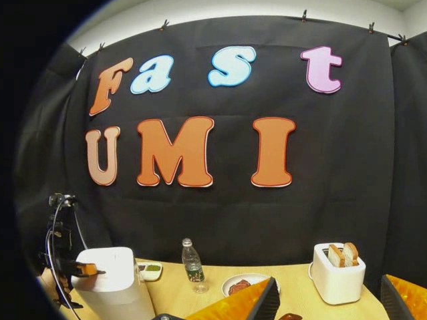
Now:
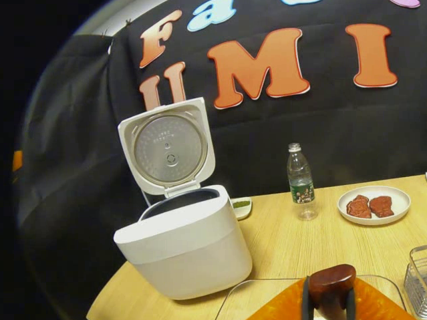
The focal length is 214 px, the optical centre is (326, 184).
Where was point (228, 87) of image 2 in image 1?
[148, 167]
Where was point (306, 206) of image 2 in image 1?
[199, 283]
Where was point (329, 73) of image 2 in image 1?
[231, 169]
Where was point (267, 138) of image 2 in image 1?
[176, 218]
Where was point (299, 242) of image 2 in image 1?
[189, 313]
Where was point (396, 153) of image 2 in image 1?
[284, 244]
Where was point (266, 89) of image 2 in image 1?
[178, 177]
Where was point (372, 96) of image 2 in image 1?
[266, 194]
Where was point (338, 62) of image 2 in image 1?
[239, 159]
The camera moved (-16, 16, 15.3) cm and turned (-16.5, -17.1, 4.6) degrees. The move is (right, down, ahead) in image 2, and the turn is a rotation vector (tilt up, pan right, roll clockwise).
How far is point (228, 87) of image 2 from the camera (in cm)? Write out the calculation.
Same point in image 1: (148, 167)
Lens distortion: too large to triangulate
Estimated depth: about 67.0 cm
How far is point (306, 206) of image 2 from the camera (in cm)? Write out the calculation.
Same point in image 1: (199, 283)
Lens distortion: too large to triangulate
Estimated depth: about 58.4 cm
